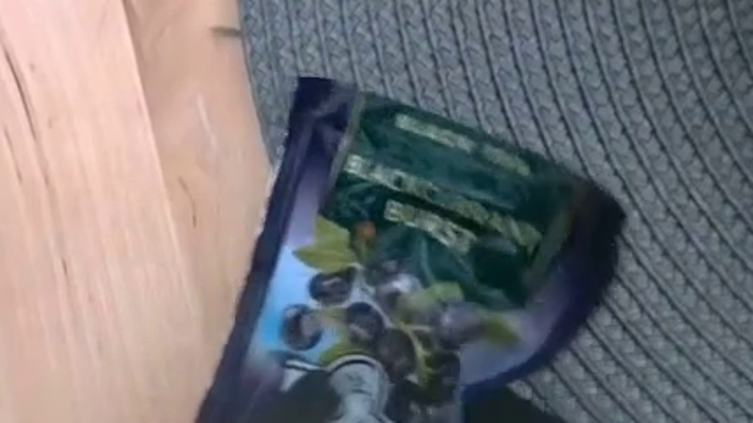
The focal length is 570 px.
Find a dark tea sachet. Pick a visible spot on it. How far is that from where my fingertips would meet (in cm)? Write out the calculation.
Where the fingertips would meet: pixel (397, 395), depth ≈ 10.9 cm
Dark tea sachet: pixel (436, 251), depth ≈ 9.4 cm
Forward = object depth − fingertip depth = 9.4 − 10.9 = -1.5 cm
Right of the fingertips ≈ 0.5 cm
Down from the fingertips ≈ -2.6 cm
Straight-line distance = √(forward² + right² + down²) = √((-1.5)² + 0.5² + (-2.6)²) = 3.0 cm
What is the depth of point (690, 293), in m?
0.112
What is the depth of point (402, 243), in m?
0.095
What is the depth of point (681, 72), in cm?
11.2
